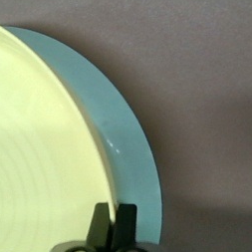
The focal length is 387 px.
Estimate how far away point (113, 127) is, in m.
0.182
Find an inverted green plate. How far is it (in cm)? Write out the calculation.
Location: (121, 136)
Endpoints: (48, 36), (161, 215)
Span in pixels = sqrt((161 - 48)**2 + (215 - 36)**2) = 212 px
Actual span ~ 10.6 cm
Distance from the camera = focal length * actual span / span in pixels = 387 * 10.6 / 212 = 19.3 cm
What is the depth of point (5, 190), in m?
0.201
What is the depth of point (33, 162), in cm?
19.1
